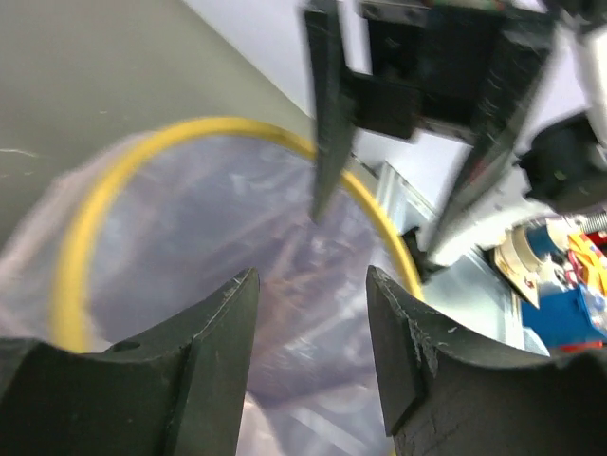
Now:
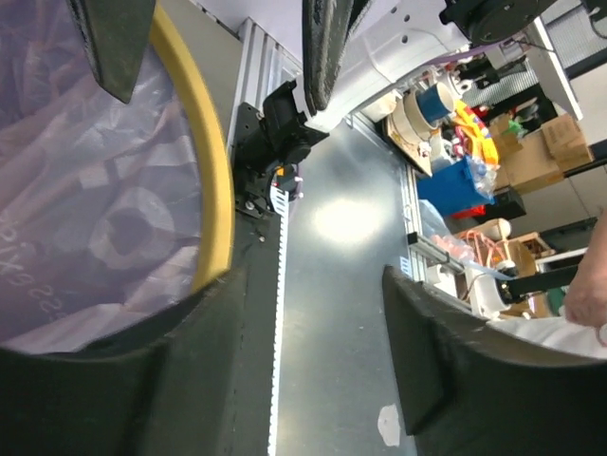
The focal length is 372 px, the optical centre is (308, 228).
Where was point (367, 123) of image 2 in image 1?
[477, 250]
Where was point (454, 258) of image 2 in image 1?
hidden
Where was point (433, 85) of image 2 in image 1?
[544, 225]
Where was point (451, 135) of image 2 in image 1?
[563, 260]
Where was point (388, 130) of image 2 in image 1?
[496, 259]
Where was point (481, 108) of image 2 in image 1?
[601, 234]
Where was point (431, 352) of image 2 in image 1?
on the gripper
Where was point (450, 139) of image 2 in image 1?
[561, 264]
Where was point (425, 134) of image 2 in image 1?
[532, 266]
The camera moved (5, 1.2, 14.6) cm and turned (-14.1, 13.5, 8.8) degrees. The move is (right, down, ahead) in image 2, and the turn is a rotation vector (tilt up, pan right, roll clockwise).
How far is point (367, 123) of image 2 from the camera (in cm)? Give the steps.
Match in image 1: (477, 250)
Lens distortion: small
Without the rotation = (477, 250) rotated by (14.1, -13.5, -8.8) degrees = (377, 141)
Shift in y = 141 - 123 = 18 px
Pixels from centre = 141 - 228 = -87 px
Depth = (focal length * move down - pixels from centre * move ahead) / shift = (372 * 1.2 - (-87) * 14.6) / 18 = (446.4 - (-1270.2)) / 18 = 1716.6 / 18 = 95.4 cm
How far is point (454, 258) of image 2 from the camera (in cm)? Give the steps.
Match in image 1: hidden, so can't triangulate
Estimated depth: about 98.8 cm
